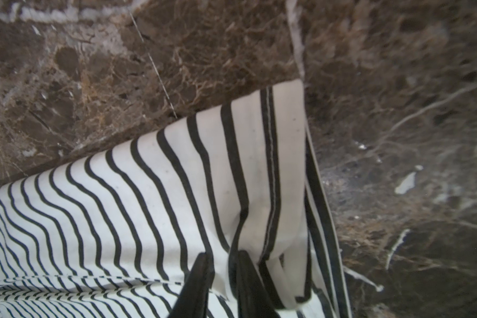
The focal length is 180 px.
| approach-axis distance from the jaw tips to the striped cloth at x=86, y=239 | 1.5 inches |
| the striped cloth left or right of hand | left |
